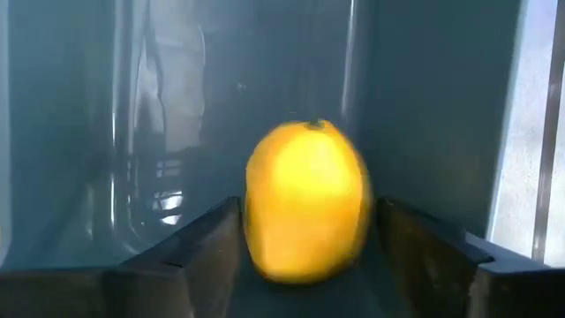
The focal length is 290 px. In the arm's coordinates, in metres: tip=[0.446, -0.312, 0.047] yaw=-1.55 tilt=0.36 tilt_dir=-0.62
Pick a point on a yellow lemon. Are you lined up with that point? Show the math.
Yellow lemon: pixel (307, 202)
Going straight down, the gripper lands at: (316, 209)
Offset right in the image ~ -0.006 m
Offset up in the image ~ 0.005 m
Image right, in the arm's axes = (cos(yaw), sin(yaw)) = (cos(-1.55), sin(-1.55)) = (0.021, -1.000)
Image up, in the arm's axes = (-sin(yaw), cos(yaw)) = (1.000, 0.021)
Move = offset right * image right + offset up * image up = -0.006 * (0.021, -1.000) + 0.005 * (1.000, 0.021) = (0.005, 0.006) m
New position = tip + move = (0.446, -0.312) + (0.005, 0.006) = (0.451, -0.306) m
Length of the move = sqrt(0.005**2 + 0.006**2) = 0.008 m
Lined up (within 0.02 m)? 0.008 < 0.02, so yes
